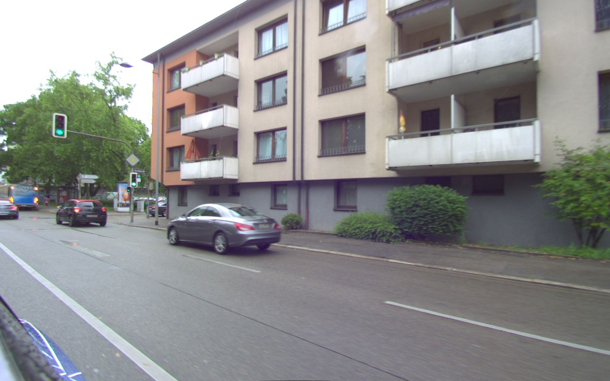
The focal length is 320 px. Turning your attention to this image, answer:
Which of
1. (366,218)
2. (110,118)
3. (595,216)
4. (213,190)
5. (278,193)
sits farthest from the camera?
(110,118)

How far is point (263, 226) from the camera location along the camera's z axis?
8408 mm

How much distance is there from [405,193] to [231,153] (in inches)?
474

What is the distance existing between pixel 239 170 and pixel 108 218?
24.9 ft

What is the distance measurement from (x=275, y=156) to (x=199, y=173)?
5.07 metres

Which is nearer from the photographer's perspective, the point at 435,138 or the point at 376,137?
the point at 435,138

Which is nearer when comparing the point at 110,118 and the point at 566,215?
the point at 566,215

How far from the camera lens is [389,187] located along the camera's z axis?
12.7 meters

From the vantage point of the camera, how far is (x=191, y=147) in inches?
782

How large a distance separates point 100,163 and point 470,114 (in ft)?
126

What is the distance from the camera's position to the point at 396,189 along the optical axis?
41.0ft

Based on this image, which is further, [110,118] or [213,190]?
[110,118]

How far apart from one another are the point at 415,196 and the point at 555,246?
12.7ft

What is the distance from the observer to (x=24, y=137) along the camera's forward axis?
155 feet

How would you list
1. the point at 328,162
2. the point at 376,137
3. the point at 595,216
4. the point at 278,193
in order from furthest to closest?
1. the point at 278,193
2. the point at 328,162
3. the point at 376,137
4. the point at 595,216

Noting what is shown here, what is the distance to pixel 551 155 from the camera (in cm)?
927

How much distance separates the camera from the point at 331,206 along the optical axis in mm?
14344

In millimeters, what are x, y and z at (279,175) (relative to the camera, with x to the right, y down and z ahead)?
(-1066, -696, 15865)

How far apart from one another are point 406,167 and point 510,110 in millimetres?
6479

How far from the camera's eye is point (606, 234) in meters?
8.61

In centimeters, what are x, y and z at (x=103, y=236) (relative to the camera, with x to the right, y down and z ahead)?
(-833, 194, 1343)

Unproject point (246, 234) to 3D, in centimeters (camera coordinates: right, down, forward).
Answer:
(-139, 113, 812)

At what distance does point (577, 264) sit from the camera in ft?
24.4
